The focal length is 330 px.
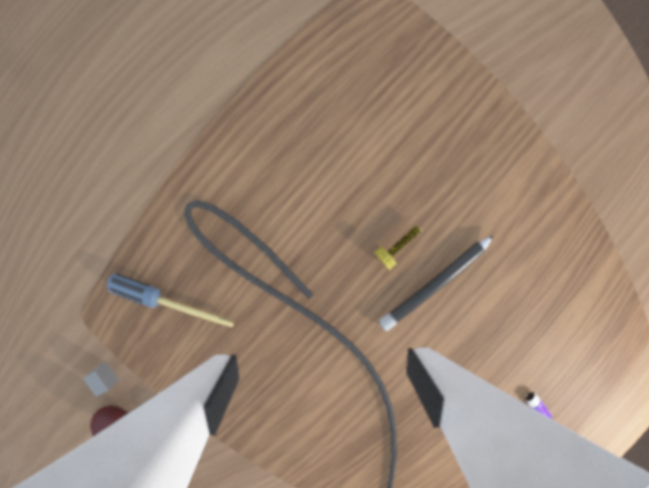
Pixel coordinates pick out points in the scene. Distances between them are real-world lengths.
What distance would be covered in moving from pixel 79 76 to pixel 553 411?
19.84 inches

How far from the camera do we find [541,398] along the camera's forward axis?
234 millimetres

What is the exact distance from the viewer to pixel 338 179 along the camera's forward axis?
20.5cm

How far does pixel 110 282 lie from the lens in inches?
7.69

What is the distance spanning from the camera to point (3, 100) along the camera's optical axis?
0.184 meters

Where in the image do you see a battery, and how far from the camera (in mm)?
[536,404], 223 mm

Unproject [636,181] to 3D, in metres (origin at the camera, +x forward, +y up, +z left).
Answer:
(0.212, 0.060, -0.293)

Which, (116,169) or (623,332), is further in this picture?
(623,332)

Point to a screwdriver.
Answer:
[155, 296]

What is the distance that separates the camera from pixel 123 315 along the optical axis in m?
0.213

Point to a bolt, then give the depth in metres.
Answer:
(396, 246), 0.202 metres

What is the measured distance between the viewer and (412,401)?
0.228 metres

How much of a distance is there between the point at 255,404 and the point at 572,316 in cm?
26.8

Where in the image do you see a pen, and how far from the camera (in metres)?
[435, 284], 0.207 metres

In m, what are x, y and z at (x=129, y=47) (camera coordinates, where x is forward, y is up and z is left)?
(0.187, 0.146, 0.142)

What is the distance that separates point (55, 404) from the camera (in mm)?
224

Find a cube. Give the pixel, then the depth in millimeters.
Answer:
(100, 379), 201 millimeters

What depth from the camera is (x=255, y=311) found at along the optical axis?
8.46 inches

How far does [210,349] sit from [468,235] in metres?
0.195

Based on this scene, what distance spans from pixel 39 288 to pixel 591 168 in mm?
472

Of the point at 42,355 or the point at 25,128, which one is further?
the point at 42,355
